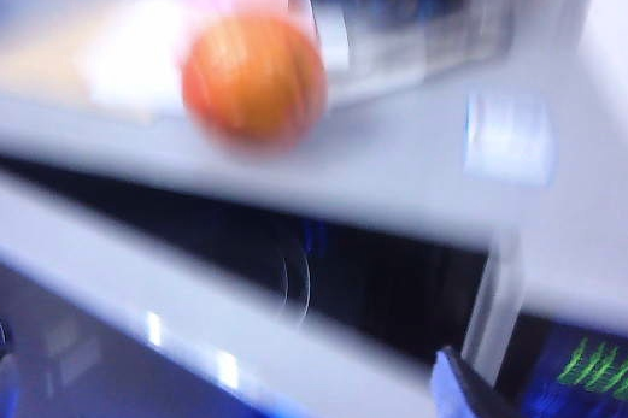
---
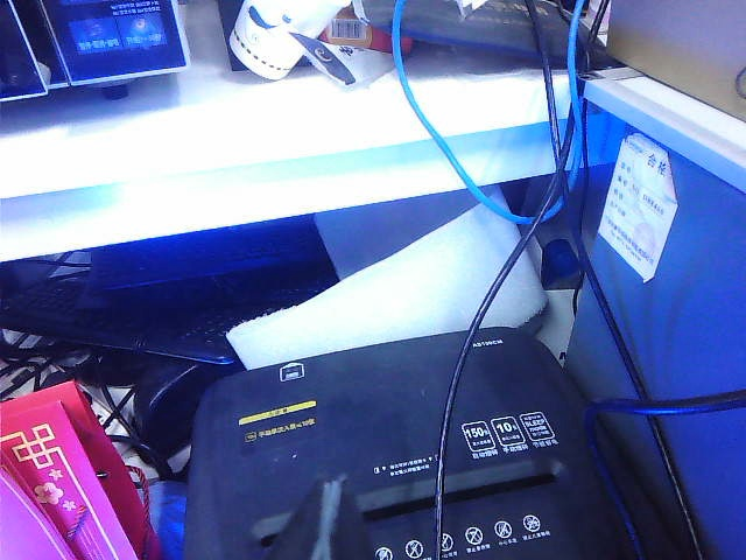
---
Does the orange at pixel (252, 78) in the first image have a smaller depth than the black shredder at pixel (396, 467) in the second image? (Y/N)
Y
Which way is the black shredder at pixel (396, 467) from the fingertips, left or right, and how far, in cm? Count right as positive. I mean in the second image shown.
1.8
